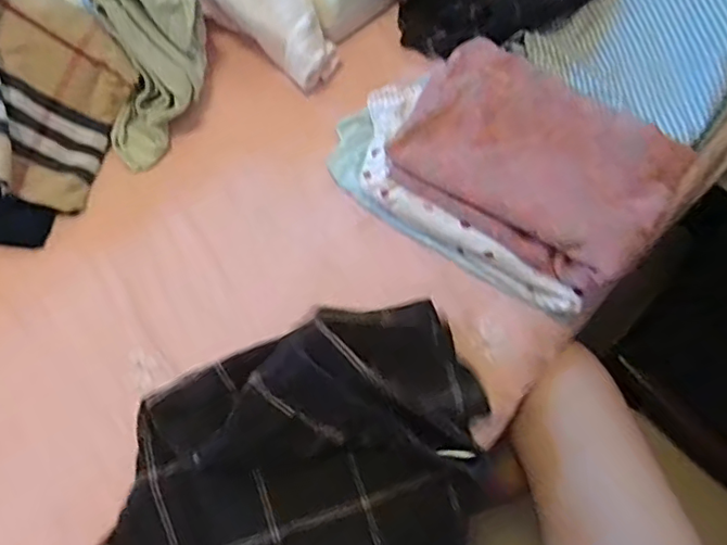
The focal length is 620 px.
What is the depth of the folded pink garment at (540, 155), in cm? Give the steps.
Edge pixels: (420, 93), (658, 233)
Actual size ≈ 25.8 cm
Size in pixels = √((658 − 420)² + (233 − 93)²) = 276 px
Depth = focal length × actual size ÷ size in pixels = 620 × 25.8 ÷ 276 = 58.0 cm
